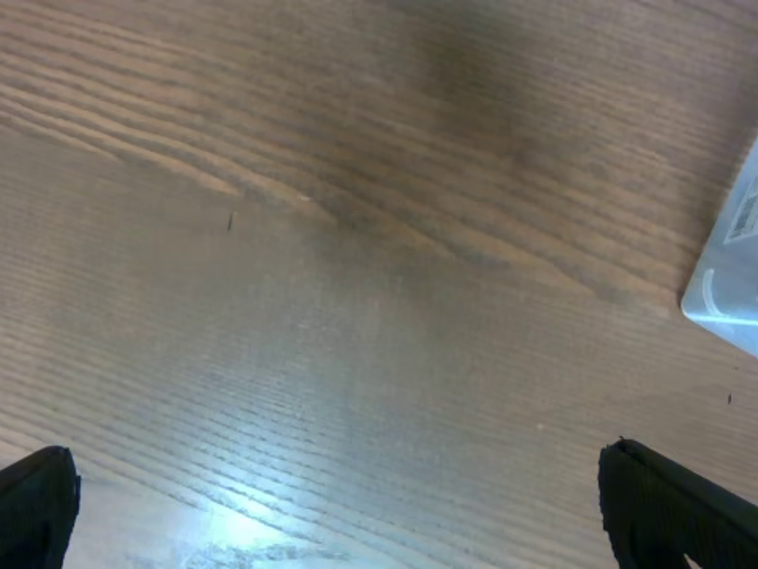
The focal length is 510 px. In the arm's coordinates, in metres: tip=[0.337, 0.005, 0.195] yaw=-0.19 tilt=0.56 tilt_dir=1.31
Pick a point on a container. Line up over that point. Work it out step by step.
Container: pixel (754, 297)
Going straight down, the gripper lands at: (336, 381)
Error right in the picture ≈ 0.201 m
Error up in the picture ≈ 0.047 m
Picture right, in the arm's axes = (cos(yaw), sin(yaw)) = (cos(-0.19), sin(-0.19)) = (0.982, -0.189)
Picture up, in the arm's axes = (-sin(yaw), cos(yaw)) = (0.189, 0.982)
Move = error right * picture right + error up * picture up = 0.201 * (0.982, -0.189) + 0.047 * (0.189, 0.982) = (0.206, 0.008) m
Target = tip + move = (0.337, 0.005) + (0.206, 0.008) = (0.543, 0.013) m
Distance to move = sqrt(0.206^2 + 0.008^2) = 0.206 m
Lined up to begin with (within 0.02 m)? 0.206 >= 0.02, so no
